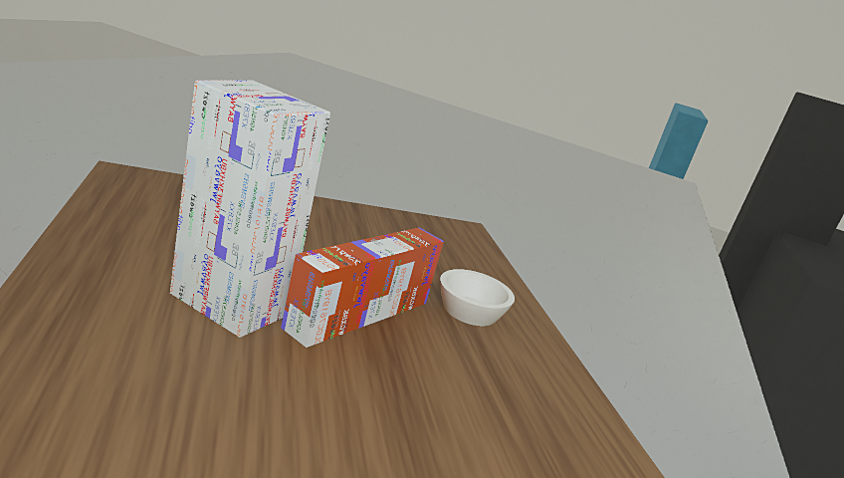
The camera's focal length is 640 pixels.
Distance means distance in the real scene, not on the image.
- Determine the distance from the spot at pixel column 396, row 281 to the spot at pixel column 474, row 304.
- Approx. 0.056 metres.
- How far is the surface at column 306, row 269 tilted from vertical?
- Approx. 1°.
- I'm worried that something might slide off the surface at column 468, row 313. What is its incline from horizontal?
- Approx. 68°.
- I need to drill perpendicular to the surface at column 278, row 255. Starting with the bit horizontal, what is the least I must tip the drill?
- Approx. 0°.
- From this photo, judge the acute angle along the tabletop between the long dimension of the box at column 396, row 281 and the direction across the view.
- Approx. 50°.
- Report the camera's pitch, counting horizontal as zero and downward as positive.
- Approx. 22°.
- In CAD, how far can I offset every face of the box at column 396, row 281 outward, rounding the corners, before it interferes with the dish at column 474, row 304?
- Approx. 0.006 metres.
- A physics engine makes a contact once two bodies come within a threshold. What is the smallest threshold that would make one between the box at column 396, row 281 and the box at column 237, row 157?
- Approx. 0.007 metres.
